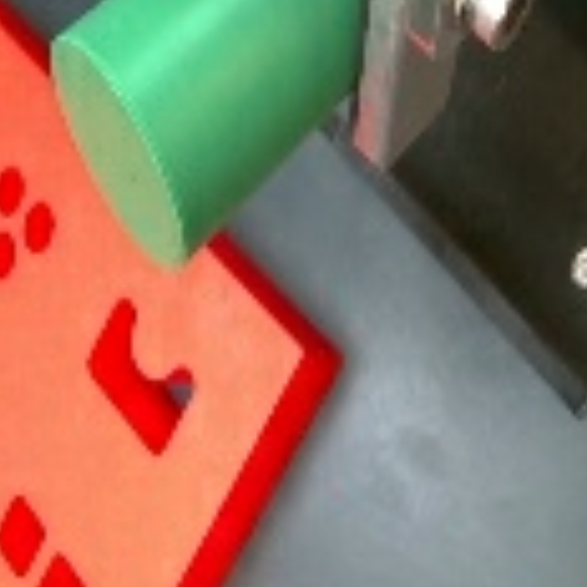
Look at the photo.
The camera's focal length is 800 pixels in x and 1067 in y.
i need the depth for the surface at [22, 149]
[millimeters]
about 318mm
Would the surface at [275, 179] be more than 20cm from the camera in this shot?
yep
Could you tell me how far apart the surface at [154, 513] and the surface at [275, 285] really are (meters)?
about 0.086m
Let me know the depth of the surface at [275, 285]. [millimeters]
about 329mm
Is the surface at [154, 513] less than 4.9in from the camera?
nope
